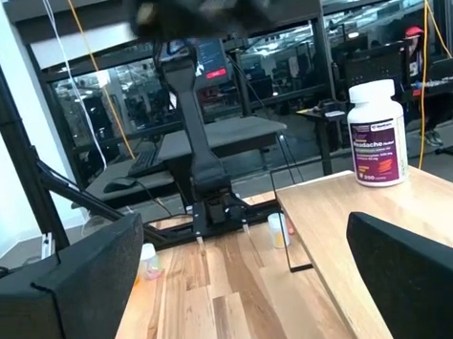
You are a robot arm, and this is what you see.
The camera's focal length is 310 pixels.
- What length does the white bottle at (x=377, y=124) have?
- About 13.2 cm, I think.
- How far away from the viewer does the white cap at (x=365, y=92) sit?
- The white cap at (x=365, y=92) sits about 37.0 cm away.
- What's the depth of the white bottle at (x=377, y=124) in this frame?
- Roughly 37.5 cm.
